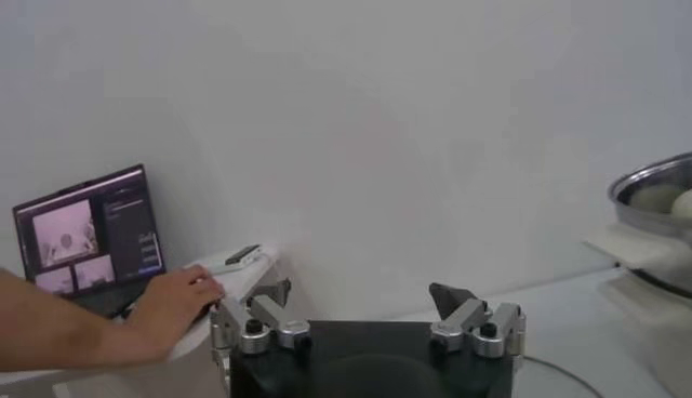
From where this photo was taken, how far away is the surface at (489, 198)?

About 652 millimeters from the camera.

From where this photo was taken, how far away is the laptop at (92, 239)?

About 773 millimeters from the camera.

From where this photo was taken, how far away is the surface at (135, 53)?

About 716 millimeters from the camera.

From where this photo was taken, how far away is the surface at (399, 227)?

About 687 millimeters from the camera.

